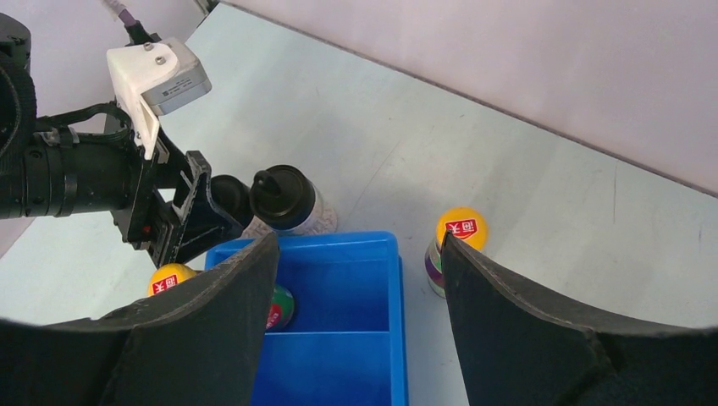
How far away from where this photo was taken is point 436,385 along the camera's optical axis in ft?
1.216

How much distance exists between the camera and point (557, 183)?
416mm

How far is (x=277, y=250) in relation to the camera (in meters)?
0.147

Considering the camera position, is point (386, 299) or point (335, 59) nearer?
point (386, 299)

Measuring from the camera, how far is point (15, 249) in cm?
54.2

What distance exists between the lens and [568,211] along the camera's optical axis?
403mm

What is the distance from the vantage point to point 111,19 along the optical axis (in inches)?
22.36

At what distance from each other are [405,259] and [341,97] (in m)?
0.247

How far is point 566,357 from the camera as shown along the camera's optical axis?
0.061 m

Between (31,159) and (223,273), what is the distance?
0.669ft

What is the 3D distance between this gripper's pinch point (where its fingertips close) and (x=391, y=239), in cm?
19.7

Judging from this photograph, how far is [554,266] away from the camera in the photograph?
0.387 m

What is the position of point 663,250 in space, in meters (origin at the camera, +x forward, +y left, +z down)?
(0.371, -0.310, 0.049)

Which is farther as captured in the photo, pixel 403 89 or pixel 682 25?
pixel 403 89

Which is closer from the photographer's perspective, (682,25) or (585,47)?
(682,25)

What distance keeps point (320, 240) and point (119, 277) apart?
0.321 meters

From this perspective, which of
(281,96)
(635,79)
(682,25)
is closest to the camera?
(682,25)

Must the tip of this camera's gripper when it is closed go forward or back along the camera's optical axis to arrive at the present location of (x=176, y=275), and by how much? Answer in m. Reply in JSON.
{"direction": "forward", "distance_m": 0.102}

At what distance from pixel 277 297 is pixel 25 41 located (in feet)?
0.881

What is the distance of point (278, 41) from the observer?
57.9 cm

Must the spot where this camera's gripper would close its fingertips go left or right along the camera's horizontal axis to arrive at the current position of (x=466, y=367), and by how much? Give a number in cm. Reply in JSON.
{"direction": "right", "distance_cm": 3.5}

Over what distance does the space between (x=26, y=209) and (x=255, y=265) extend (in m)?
0.204

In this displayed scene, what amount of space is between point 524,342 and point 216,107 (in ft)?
1.882

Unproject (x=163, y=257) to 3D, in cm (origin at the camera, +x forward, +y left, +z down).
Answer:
(27.7, 15.1, 4.2)

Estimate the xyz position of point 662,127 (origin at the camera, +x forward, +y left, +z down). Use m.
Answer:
(0.354, -0.295, -0.074)

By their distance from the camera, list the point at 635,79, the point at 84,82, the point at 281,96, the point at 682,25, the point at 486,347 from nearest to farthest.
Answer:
1. the point at 486,347
2. the point at 682,25
3. the point at 635,79
4. the point at 281,96
5. the point at 84,82

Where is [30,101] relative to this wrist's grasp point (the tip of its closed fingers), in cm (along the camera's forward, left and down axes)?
(4.8, 18.0, -7.2)
